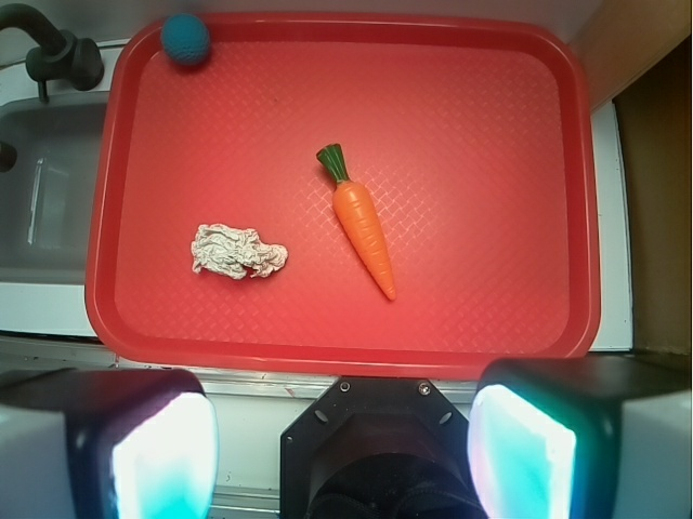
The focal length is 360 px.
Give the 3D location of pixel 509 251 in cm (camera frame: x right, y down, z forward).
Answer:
(15.0, -1.1, 29.3)

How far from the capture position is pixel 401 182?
0.985 ft

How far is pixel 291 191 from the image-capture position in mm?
302

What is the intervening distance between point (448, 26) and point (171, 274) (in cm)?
32.2

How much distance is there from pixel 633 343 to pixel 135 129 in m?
0.475

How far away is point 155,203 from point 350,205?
0.169 metres

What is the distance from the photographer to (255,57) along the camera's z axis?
1.031ft

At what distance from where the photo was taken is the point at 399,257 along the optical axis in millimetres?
294

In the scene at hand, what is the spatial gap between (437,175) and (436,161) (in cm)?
1.2

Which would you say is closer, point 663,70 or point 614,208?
point 663,70

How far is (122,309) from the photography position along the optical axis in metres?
0.297

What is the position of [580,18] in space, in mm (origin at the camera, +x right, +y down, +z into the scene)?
(219, -214, 279)

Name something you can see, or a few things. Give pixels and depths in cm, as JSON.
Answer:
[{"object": "faucet", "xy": [48, 48], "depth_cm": 27.6}, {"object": "orange tray", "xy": [465, 162], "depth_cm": 30.1}, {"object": "white paper", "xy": [236, 251], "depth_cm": 27.1}, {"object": "blue textured ball", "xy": [186, 39], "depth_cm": 29.3}, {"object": "toy carrot", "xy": [362, 224], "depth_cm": 27.8}, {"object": "grey sink", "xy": [43, 196], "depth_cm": 30.9}]

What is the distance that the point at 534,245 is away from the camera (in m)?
0.293

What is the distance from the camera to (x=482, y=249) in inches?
11.55

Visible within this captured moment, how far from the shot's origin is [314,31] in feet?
1.012
